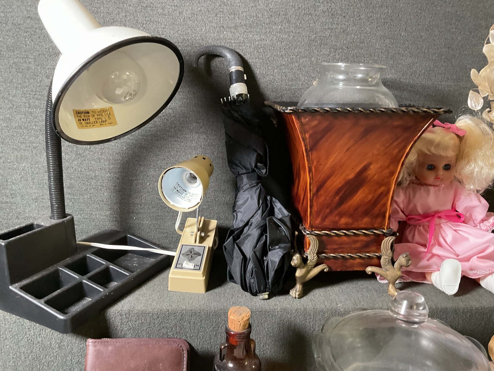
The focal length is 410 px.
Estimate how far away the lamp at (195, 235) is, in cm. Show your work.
Endpoints: (185, 160), (193, 292)
Actual size ≈ 20.6 cm
Size in pixels = √((193 - 185)² + (292 - 160)²) = 132 px
Depth = focal length × actual size / size in pixels = 410 × 20.6 / 132 = 64.0 cm
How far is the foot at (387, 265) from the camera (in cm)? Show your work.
Endpoints: (389, 236), (393, 297)
Actual size ≈ 8.8 cm
Size in pixels = √((393 - 389)² + (297 - 236)²) = 61 px
Depth = focal length × actual size / size in pixels = 410 × 8.8 / 61 = 59.1 cm
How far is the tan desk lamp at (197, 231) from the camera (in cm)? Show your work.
Endpoints: (184, 160), (193, 292)
Actual size ≈ 20.6 cm
Size in pixels = √((193 - 184)² + (292 - 160)²) = 132 px
Depth = focal length × actual size / size in pixels = 410 × 20.6 / 132 = 64.0 cm
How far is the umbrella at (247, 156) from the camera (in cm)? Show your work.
Endpoints: (228, 47), (267, 297)
Actual size ≈ 37.4 cm
Size in pixels = √((267 - 228)² + (297 - 47)²) = 253 px
Depth = focal length × actual size / size in pixels = 410 × 37.4 / 253 = 60.6 cm
